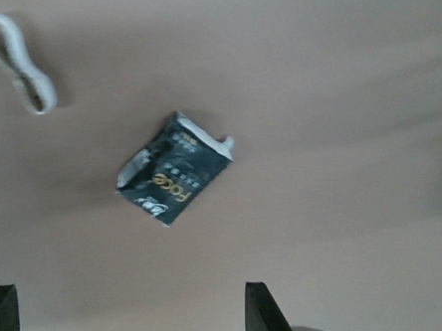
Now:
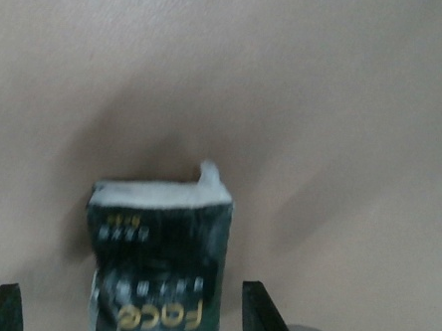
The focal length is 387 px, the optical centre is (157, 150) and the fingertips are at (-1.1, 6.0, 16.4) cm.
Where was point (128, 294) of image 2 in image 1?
[167, 169]
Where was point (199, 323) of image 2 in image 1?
[181, 201]
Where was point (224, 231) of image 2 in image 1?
[219, 170]
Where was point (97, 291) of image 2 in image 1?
[147, 159]
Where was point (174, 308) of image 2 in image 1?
[179, 188]
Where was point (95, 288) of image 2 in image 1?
[145, 157]
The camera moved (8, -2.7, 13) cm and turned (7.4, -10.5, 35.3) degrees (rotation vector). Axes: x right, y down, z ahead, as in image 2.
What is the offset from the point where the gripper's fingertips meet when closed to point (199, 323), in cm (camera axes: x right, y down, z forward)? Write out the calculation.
Same point in image 1: (181, 201)
Lens distortion: small
Without the rotation = (181, 201) rotated by (-7.4, 10.5, -35.3) degrees = (293, 206)
Shift in y = 206 - 323 = -117 px
Pixels from centre = 206 - 150 = 56 px
Depth = (focal length * move down - pixels from centre * move ahead) / shift = (387 * (-2.7) - 56 * 13) / (-117) = (-1044.9 - 728) / (-117) = -1772.9 / (-117) = 15.2 cm
Right of the camera = (x - centre x) * depth / focal length = (199 - 157) * 15.2 / 387 = 1.6 cm
Down from the camera = (y - centre y) * depth / focal length = (323 - 150) * 15.2 / 387 = 6.8 cm
Offset = (right, down, depth) - fingertips = (1.6, 6.8, 15.2) - (-1.1, 6.0, 16.4) = (2.7, 0.8, -1.2) cm
Would closing now pinch that exact spot? maybe
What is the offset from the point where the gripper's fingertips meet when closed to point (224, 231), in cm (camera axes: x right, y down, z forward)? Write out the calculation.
Same point in image 1: (219, 170)
Lens distortion: small
Without the rotation = (219, 170) rotated by (-7.4, 10.5, -35.3) degrees = (307, 156)
Shift in x = 307 - 224 = 83 px
Pixels from centre = 307 - 157 = 150 px
Depth = (focal length * move right - pixels from centre * move ahead) / shift = (387 * 8 - 150 * 13) / 83 = (3096 - 1950) / 83 = 1146 / 83 = 13.8 cm
Right of the camera = (x - centre x) * depth / focal length = (224 - 157) * 13.8 / 387 = 2.4 cm
Down from the camera = (y - centre y) * depth / focal length = (231 - 150) * 13.8 / 387 = 2.9 cm
Offset = (right, down, depth) - fingertips = (2.4, 2.9, 13.8) - (-1.1, 6.0, 16.4) = (3.5, -3.1, -2.6) cm
Would closing now pinch that exact spot? no
